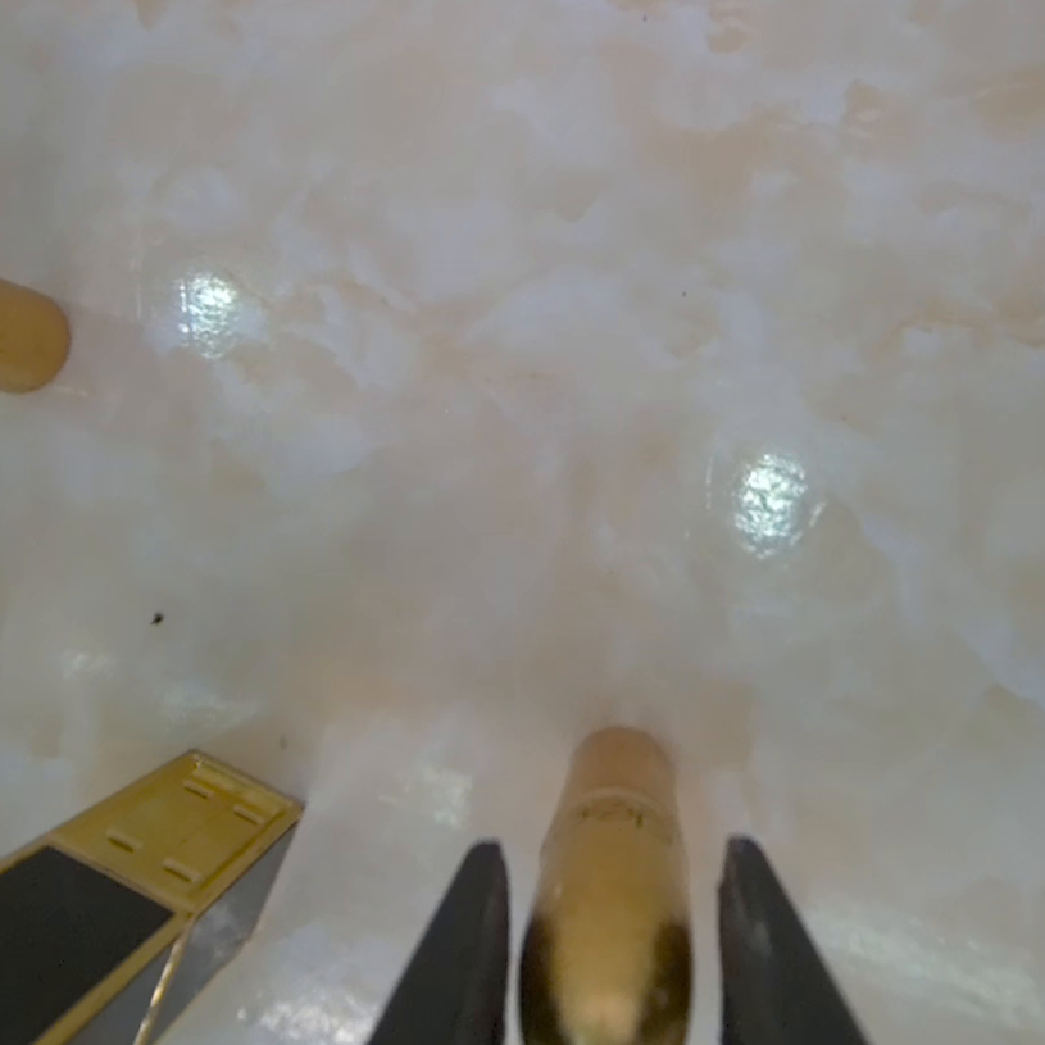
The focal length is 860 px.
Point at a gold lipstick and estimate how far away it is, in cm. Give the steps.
Pixel: (600, 954)
Endpoints: (528, 926), (688, 931)
Span in pixels = √((688 - 528)² + (931 - 926)²) = 160 px
Real span ≈ 1.6 cm
Distance from the camera = focal length × real span / span in pixels = 860 × 1.6 / 160 = 8.6 cm
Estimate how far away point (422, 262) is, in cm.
15.5
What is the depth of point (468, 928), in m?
0.082
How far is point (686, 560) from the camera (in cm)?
14.9
